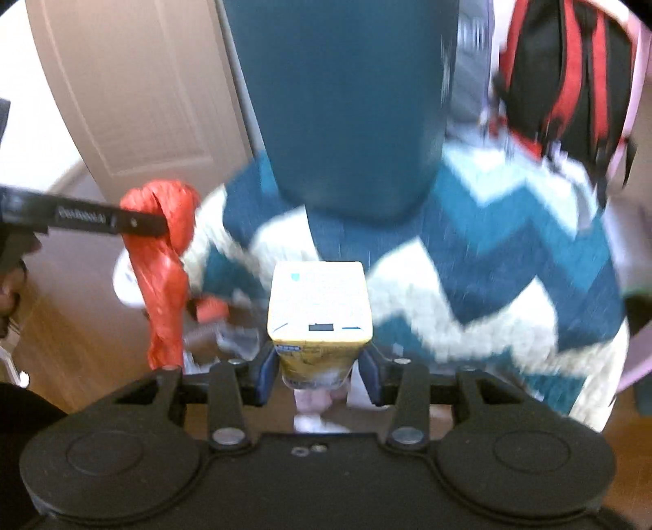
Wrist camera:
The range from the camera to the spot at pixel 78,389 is 65.5 centimetres.
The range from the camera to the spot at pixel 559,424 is 4.9 centimetres.
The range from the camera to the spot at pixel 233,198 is 42.1 centimetres.
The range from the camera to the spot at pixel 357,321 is 10.5 centimetres.
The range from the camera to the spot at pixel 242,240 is 39.7 centimetres.
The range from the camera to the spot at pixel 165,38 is 54.0 centimetres.
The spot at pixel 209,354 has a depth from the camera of 70.2 centimetres.
